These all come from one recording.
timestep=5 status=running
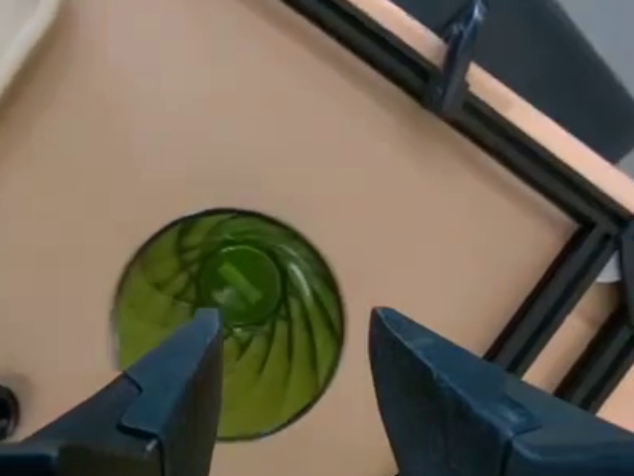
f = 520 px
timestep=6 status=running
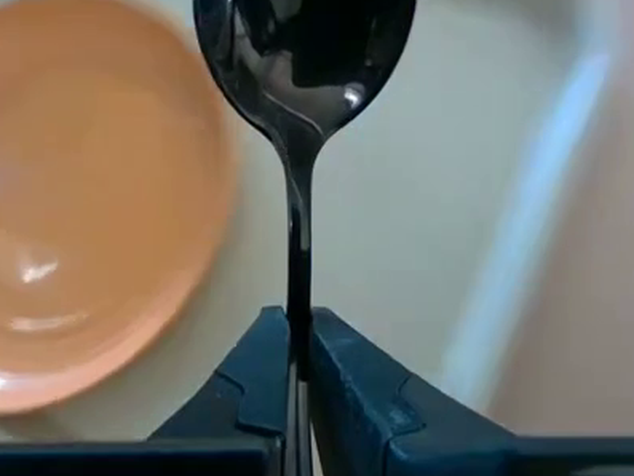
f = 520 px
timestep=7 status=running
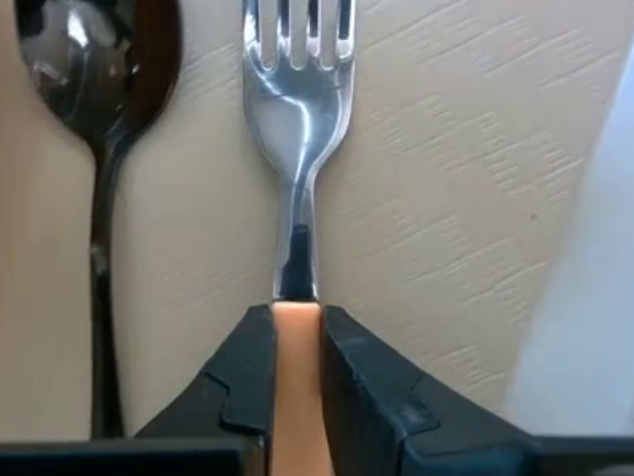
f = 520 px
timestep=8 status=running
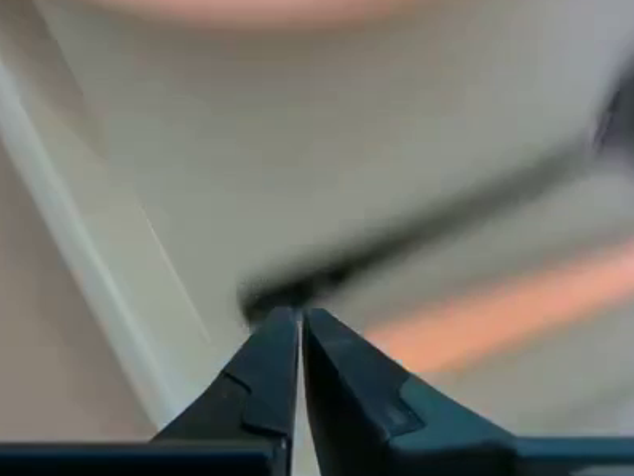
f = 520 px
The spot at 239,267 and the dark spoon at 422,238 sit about 5.4 cm from each other.
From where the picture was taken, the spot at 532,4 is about 14.1 cm away.
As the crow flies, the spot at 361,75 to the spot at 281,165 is 3.4 cm.
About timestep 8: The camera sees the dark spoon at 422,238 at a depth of 15.1 cm.
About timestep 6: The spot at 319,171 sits 28.3 cm from the camera.
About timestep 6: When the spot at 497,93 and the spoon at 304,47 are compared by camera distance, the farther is the spot at 497,93.
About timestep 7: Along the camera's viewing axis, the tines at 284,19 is 9.9 cm out.
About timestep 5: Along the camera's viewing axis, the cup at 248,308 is 34.8 cm out.
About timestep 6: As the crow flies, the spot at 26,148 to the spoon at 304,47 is 26.6 cm.
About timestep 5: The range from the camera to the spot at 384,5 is 35.9 cm.
